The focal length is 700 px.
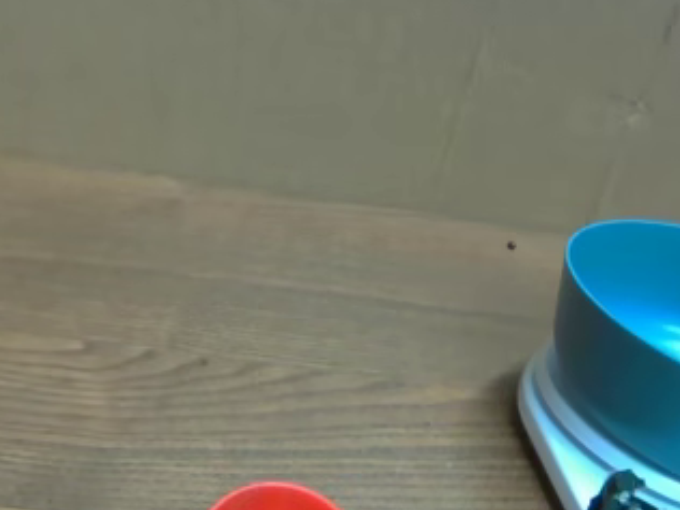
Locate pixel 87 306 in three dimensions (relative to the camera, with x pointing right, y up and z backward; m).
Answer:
(-0.154, -0.031, -0.410)

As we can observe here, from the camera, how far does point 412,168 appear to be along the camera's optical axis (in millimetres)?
618

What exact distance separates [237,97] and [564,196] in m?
0.300

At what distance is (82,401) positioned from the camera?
339 millimetres

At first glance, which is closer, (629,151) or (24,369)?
(24,369)

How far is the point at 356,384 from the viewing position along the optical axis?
39.8cm

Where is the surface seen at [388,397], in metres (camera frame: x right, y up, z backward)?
(0.026, -0.080, -0.395)

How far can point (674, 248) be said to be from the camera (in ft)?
1.361

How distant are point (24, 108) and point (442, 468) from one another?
1.437ft

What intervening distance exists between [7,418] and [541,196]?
484 mm

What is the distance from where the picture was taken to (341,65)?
0.570 metres

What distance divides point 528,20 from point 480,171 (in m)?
0.126

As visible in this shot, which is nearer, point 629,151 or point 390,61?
point 390,61

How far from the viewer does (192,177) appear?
1.975ft

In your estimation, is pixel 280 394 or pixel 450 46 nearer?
pixel 280 394

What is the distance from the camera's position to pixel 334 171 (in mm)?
612

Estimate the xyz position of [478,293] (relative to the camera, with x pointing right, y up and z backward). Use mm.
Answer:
(99, -28, -522)

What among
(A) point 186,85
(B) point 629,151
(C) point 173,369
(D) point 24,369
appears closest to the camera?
(D) point 24,369

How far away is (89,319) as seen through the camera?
399 millimetres

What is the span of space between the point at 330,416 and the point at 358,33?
322mm

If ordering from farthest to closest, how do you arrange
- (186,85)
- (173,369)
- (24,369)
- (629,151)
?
(629,151)
(186,85)
(173,369)
(24,369)

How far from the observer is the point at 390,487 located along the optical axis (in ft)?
1.093
